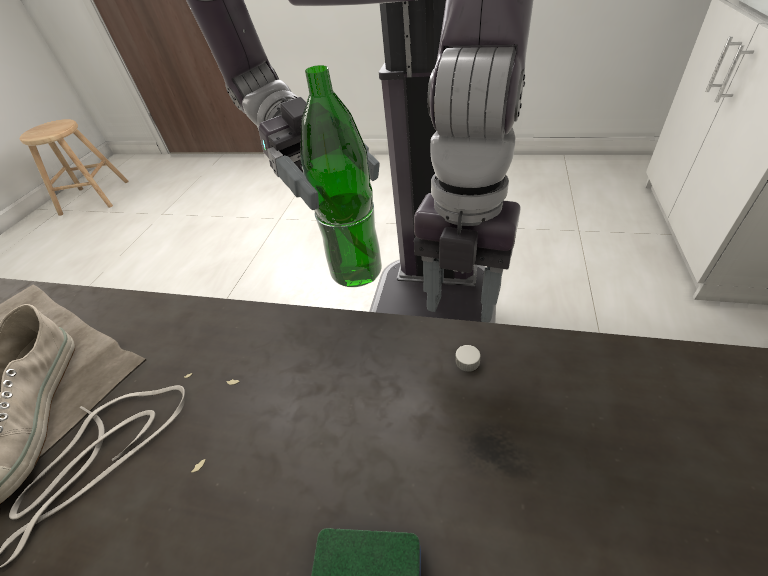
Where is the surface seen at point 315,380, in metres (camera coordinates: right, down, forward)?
(-0.091, 0.123, 0.534)

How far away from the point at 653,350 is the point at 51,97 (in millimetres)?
3537

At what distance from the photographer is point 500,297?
1611 millimetres

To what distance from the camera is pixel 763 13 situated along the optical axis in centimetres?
124.0

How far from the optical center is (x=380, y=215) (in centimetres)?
211.2

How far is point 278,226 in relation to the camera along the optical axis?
213.9cm

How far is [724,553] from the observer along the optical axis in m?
0.36

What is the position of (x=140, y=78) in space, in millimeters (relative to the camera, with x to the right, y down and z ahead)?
(-1578, -1357, 2603)

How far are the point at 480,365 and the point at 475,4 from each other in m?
0.39

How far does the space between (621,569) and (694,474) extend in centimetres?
12.9

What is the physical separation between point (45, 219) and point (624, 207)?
327.8 cm

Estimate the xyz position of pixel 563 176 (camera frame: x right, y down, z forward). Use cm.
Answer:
(97.9, -60.8, 219.2)

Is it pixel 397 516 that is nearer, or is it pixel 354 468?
pixel 397 516

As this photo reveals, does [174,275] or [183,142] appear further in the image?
[183,142]

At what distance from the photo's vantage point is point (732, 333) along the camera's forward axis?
1380 mm

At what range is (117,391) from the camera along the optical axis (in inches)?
21.86

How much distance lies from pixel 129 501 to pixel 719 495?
0.61 m

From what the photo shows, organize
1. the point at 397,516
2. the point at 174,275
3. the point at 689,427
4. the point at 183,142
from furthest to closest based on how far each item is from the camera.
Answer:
1. the point at 183,142
2. the point at 174,275
3. the point at 689,427
4. the point at 397,516

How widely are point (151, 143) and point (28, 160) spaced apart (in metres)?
0.72

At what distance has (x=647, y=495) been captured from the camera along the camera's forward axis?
0.40 metres

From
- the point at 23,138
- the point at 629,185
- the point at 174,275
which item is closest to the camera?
the point at 174,275

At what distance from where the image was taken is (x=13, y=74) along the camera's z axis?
7.885 ft

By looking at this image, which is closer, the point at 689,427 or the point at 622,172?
the point at 689,427
